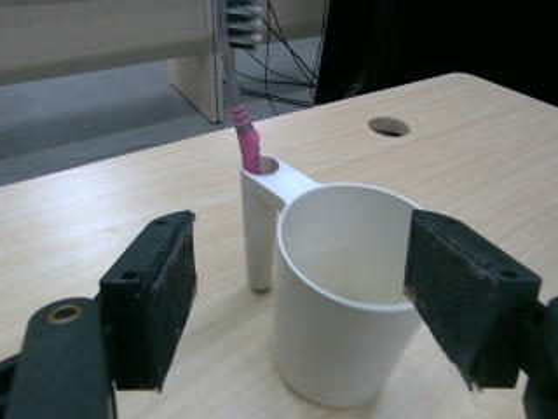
is the cup at (339, 315) further away than 360 mm from cam
no
How distant is point (508, 109) from the cup at (339, 315), in millimeters?
491 mm
Camera distance of point (143, 30), in millimeters?
1369 mm
